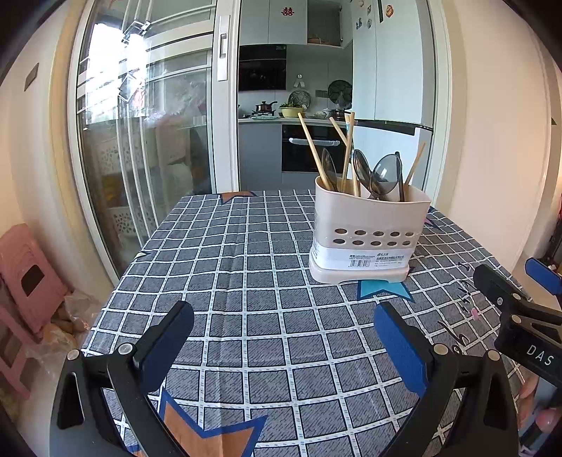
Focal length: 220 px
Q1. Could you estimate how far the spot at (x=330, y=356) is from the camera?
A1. 19.7 cm

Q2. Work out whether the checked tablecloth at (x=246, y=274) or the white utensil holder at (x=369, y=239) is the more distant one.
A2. the checked tablecloth

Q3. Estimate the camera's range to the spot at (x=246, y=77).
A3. 181.2 cm

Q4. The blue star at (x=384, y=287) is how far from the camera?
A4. 28.5 cm

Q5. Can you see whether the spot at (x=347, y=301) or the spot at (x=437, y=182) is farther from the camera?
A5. the spot at (x=437, y=182)

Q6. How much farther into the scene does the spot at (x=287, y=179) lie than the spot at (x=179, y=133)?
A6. 146.1 cm

